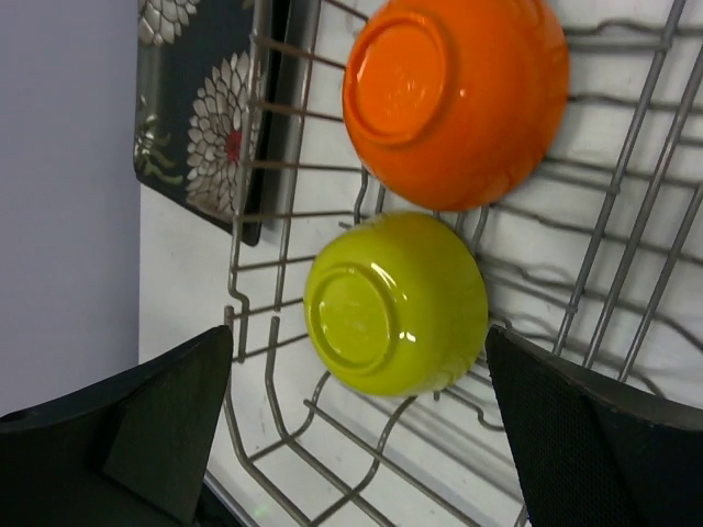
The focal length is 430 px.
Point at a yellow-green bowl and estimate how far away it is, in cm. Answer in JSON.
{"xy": [397, 306], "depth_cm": 21.3}
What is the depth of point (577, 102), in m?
0.20
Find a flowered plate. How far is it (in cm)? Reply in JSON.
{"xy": [193, 41], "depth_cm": 36.0}
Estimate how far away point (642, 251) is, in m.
0.19
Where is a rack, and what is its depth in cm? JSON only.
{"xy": [584, 277], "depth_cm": 20.5}
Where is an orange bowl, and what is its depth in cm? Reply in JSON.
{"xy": [455, 90], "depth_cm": 17.4}
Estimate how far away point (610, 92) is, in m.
0.19
